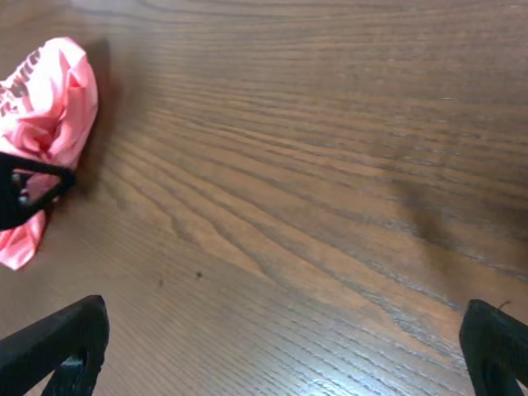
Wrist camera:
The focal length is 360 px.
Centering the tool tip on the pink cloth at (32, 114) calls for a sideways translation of 0.266 metres to the left.
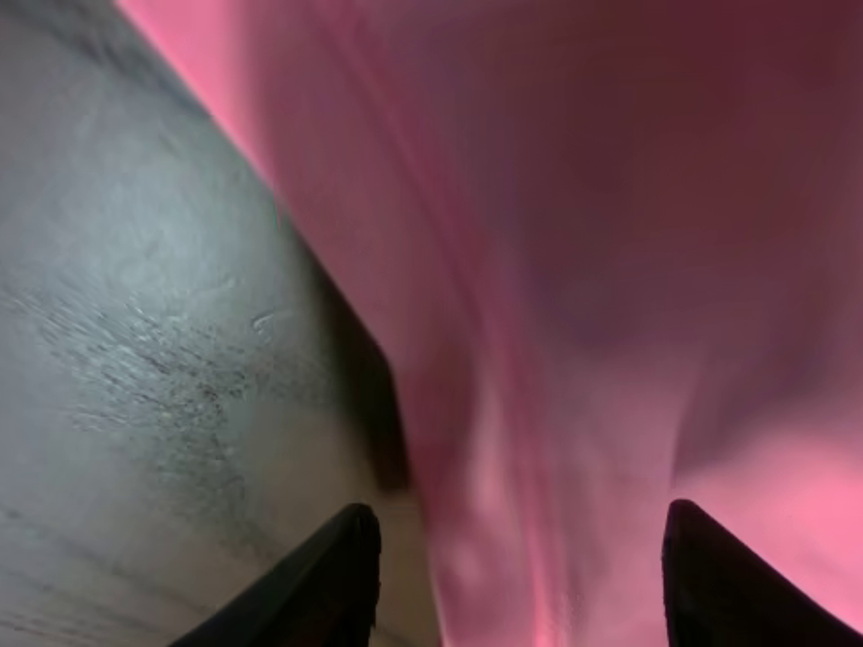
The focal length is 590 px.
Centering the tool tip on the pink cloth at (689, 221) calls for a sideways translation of 0.027 metres to the right.
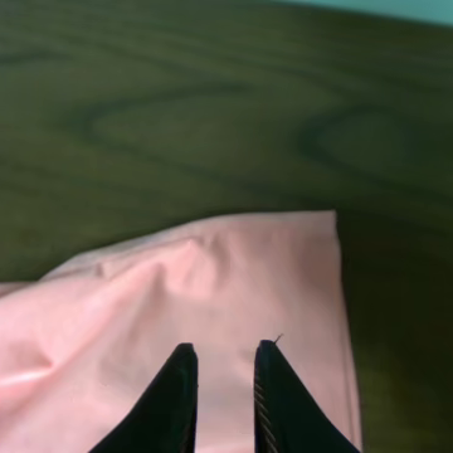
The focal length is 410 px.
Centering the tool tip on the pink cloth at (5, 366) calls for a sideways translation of 0.107 metres to the left.
